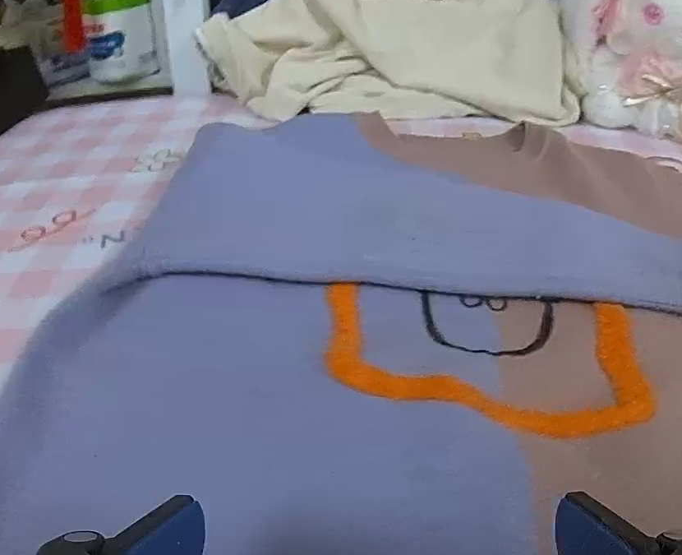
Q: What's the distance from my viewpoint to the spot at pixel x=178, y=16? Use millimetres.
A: Somewhere near 512 mm.
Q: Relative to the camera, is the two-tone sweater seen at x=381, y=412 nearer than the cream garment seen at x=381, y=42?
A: Yes
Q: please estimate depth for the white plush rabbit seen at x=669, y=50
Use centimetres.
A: Roughly 43 cm.
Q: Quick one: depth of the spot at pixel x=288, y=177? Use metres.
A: The spot at pixel x=288, y=177 sits about 0.35 m away.
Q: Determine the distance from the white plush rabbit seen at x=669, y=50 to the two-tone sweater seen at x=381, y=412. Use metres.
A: Estimated: 0.41 m.
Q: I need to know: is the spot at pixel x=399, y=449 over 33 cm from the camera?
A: No
